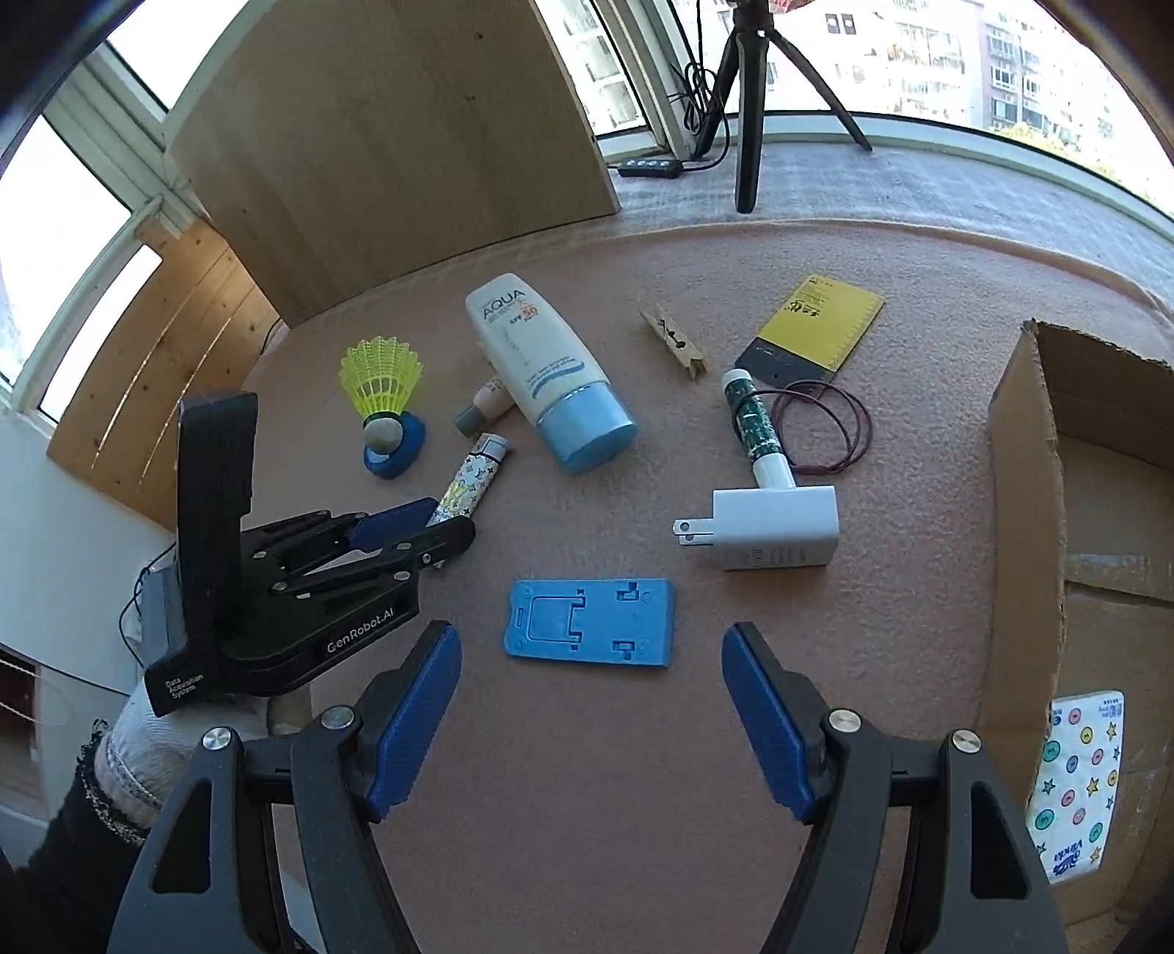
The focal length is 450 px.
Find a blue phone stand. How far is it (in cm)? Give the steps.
Position in the image: (588, 621)
Edges: (588, 580), (588, 663)
Size in pixels = 663 − 580 = 83 px
True size ≈ 3.7 cm
Distance = focal length × true size / size in pixels = 450 × 3.7 / 83 = 20.1 cm
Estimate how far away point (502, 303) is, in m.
0.243
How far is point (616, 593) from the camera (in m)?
0.192
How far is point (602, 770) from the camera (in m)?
0.168
